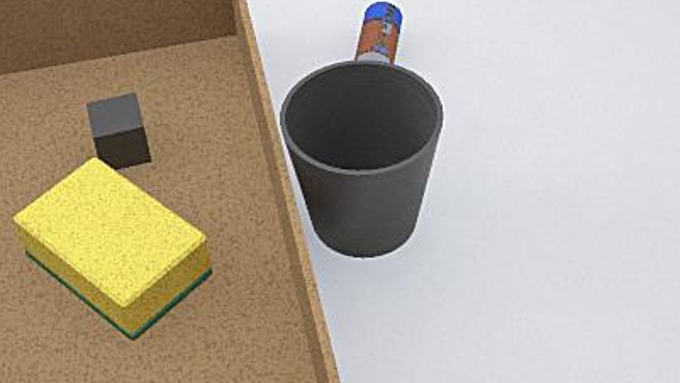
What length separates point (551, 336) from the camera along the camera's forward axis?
2.163 ft

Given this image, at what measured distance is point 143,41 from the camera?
81.5cm

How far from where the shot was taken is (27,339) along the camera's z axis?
66.3 centimetres

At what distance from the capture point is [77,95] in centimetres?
79.4

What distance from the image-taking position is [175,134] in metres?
0.77

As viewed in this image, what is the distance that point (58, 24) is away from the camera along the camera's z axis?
78.9cm
